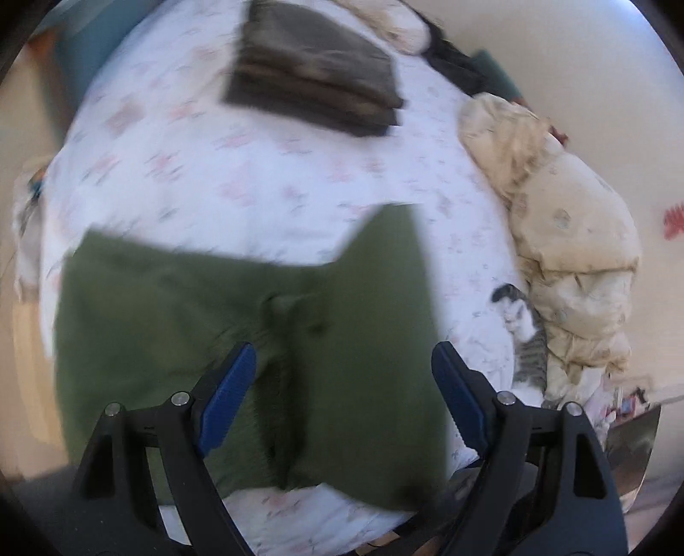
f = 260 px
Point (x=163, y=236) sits 24 centimetres from the camera.
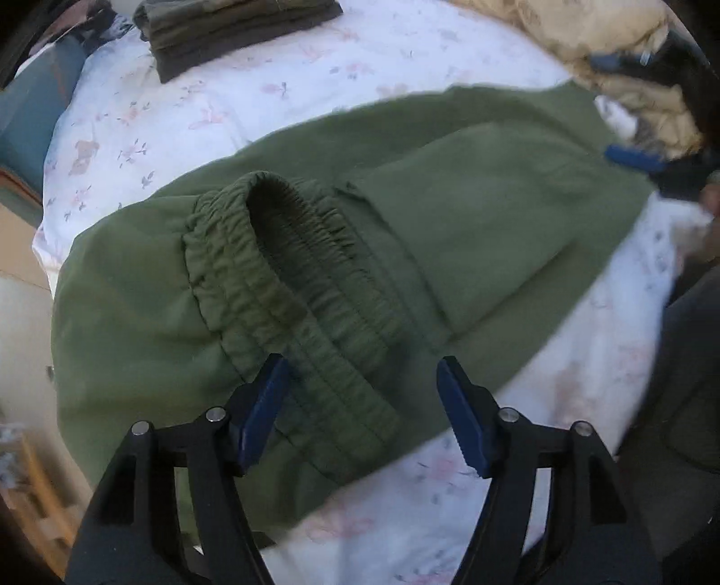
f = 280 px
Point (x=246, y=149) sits 18 centimetres from the camera.
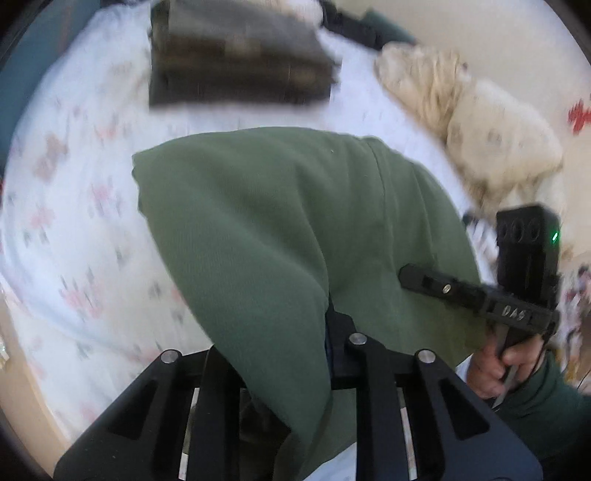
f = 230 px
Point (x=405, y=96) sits 54 centimetres from the camera.
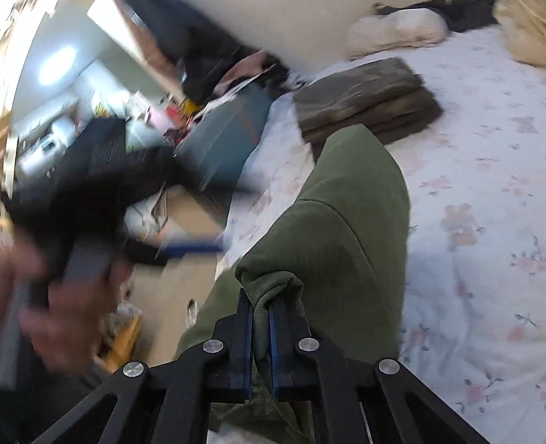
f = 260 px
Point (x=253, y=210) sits 59 centimetres from the camera.
